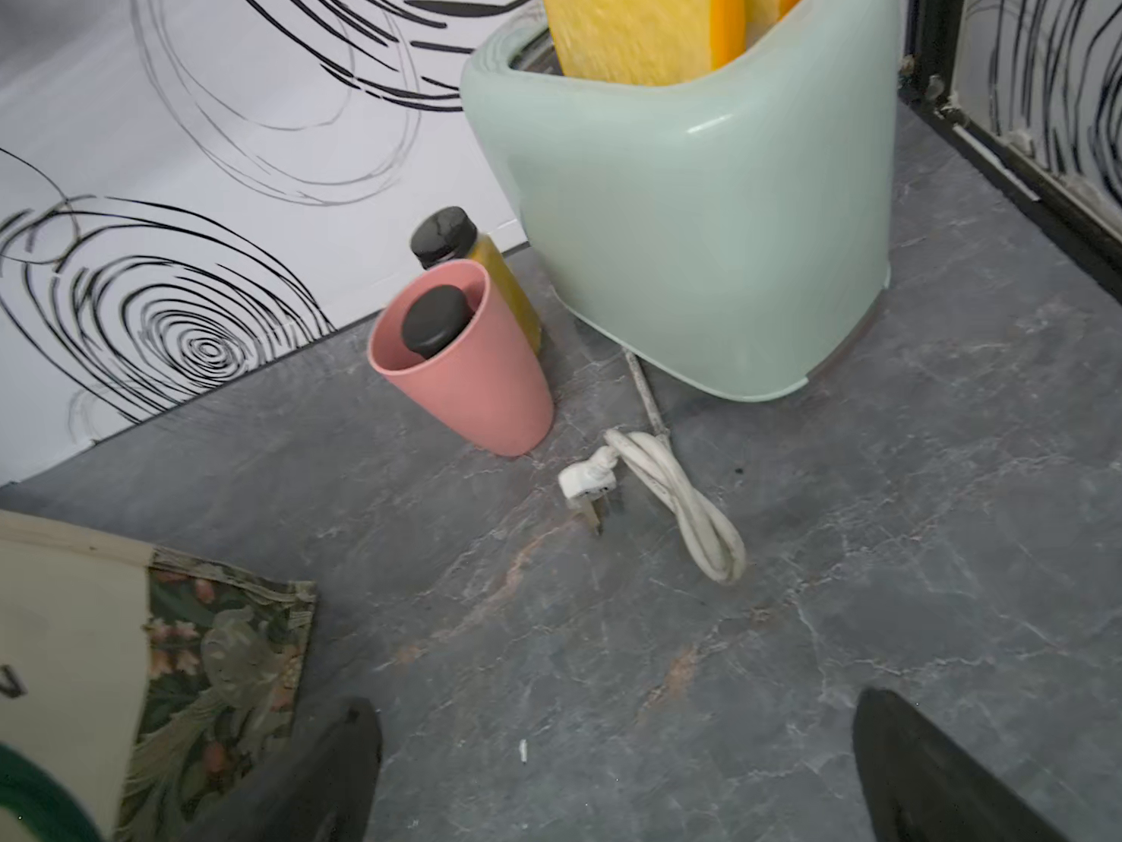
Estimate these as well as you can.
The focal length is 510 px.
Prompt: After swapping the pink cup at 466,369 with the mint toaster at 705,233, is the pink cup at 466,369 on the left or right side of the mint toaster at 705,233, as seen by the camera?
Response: right

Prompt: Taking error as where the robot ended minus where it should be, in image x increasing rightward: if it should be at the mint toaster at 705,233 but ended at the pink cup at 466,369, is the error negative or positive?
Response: negative

